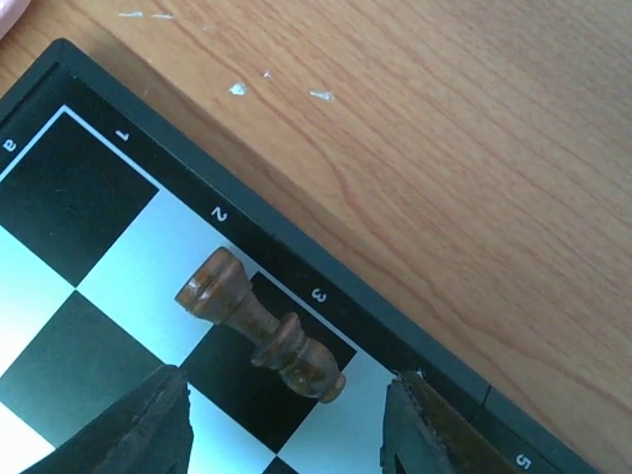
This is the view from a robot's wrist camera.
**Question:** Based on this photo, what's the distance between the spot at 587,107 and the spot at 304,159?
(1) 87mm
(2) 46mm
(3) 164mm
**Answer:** 1

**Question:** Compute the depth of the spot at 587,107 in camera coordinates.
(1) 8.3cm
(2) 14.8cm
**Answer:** 2

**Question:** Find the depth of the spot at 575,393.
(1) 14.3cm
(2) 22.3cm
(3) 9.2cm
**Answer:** 1

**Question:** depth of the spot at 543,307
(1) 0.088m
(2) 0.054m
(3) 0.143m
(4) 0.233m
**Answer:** 3

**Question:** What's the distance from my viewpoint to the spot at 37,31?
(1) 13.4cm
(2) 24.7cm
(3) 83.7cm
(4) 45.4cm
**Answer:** 1

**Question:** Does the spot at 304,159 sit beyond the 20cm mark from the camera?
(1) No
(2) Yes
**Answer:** 1

